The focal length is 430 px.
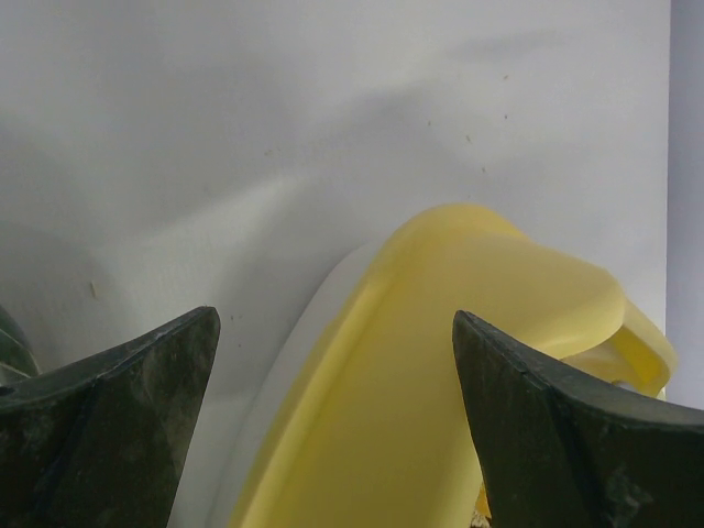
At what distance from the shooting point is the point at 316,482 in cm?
16.2

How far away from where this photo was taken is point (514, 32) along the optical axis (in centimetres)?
34.0

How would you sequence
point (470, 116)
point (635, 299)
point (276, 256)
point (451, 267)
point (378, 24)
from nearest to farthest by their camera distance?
1. point (451, 267)
2. point (276, 256)
3. point (378, 24)
4. point (470, 116)
5. point (635, 299)

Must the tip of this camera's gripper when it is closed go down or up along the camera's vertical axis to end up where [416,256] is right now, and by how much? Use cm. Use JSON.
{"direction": "up", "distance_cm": 2.3}

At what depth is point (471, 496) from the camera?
137 millimetres

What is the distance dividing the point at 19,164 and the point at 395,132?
0.20m

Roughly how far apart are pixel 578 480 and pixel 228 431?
0.20 metres

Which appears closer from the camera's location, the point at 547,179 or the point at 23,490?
the point at 23,490

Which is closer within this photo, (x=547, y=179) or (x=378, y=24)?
(x=378, y=24)

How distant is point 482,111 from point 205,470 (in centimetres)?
30.8

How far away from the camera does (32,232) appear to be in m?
0.18

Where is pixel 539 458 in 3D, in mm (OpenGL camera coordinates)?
(43, -44, -98)

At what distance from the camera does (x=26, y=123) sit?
175mm

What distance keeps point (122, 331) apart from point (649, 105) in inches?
22.71

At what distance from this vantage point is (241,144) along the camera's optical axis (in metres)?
0.23

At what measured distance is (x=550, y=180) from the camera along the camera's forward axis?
1.281ft

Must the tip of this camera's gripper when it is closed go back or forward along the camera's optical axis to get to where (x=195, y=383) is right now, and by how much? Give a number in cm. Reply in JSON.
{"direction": "back", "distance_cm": 3.2}

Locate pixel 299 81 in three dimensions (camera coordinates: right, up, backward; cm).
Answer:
(-2.9, 10.4, -24.1)

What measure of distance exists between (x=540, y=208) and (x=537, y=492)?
332 mm

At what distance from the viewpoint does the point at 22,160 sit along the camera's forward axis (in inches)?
6.91

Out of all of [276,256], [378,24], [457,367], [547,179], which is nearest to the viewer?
[457,367]

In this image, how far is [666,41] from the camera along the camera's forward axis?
0.49 meters

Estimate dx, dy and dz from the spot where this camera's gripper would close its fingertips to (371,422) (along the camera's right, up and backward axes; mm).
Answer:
(7, -39, -11)

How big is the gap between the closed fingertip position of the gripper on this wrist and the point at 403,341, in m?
0.03

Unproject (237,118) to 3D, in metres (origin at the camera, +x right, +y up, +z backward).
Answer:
(-0.059, 0.077, -0.223)

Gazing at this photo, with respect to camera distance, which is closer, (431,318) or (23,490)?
(23,490)

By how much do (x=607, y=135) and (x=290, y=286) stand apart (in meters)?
0.39
